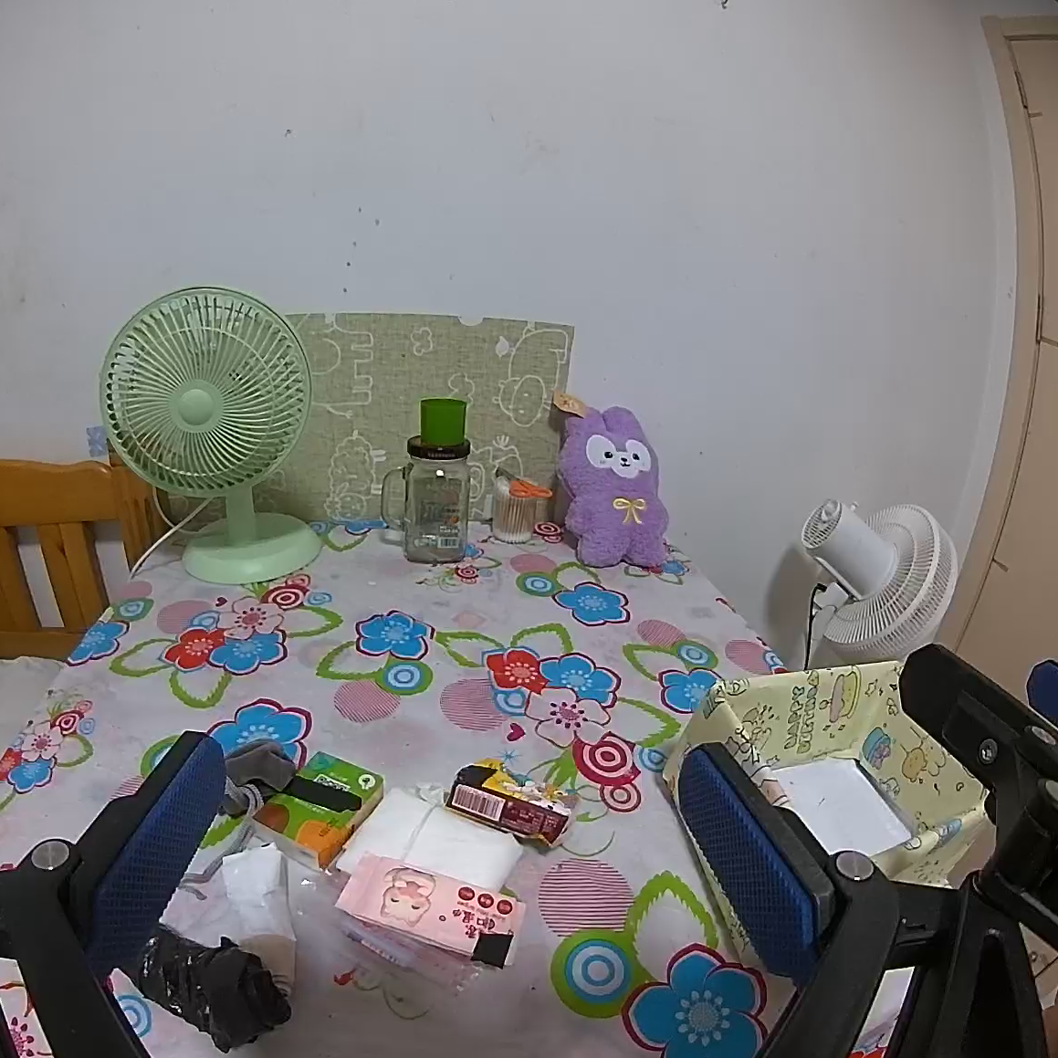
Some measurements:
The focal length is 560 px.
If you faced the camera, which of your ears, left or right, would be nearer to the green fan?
Right.
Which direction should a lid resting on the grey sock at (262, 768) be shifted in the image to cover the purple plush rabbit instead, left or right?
Right.
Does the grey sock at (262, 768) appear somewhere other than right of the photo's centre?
Yes.
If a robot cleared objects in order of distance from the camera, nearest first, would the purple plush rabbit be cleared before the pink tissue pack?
No.
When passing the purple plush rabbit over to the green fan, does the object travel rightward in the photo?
No.
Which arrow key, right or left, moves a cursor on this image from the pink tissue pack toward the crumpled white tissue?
Left.
